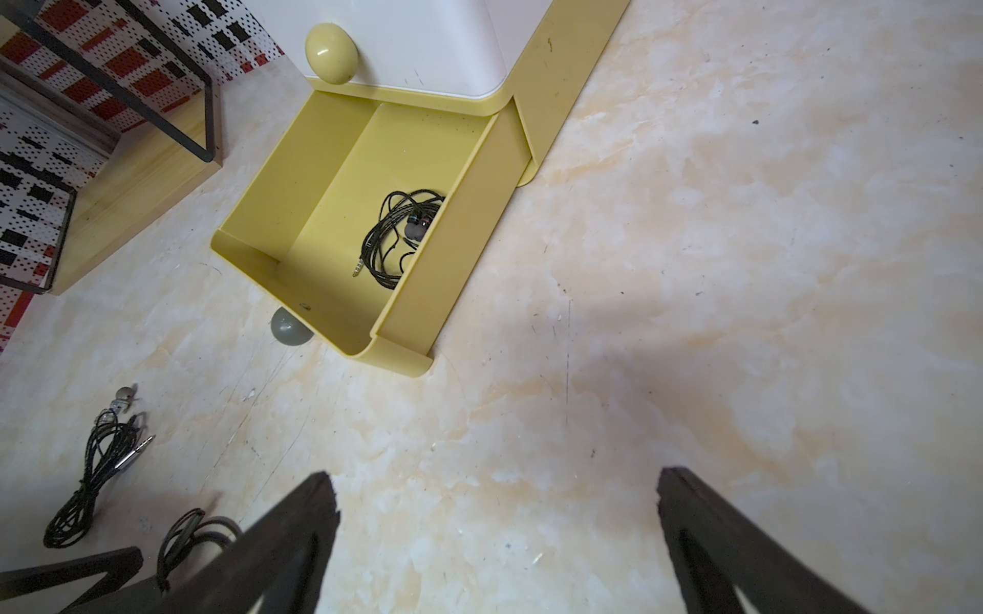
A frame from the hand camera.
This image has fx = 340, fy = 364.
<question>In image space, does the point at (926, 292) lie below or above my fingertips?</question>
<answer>above</answer>
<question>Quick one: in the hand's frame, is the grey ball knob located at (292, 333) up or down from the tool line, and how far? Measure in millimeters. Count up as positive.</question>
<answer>-39</answer>
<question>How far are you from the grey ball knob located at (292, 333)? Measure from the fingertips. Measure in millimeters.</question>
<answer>207</answer>
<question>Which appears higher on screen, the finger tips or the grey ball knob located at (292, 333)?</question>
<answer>the grey ball knob located at (292, 333)</answer>
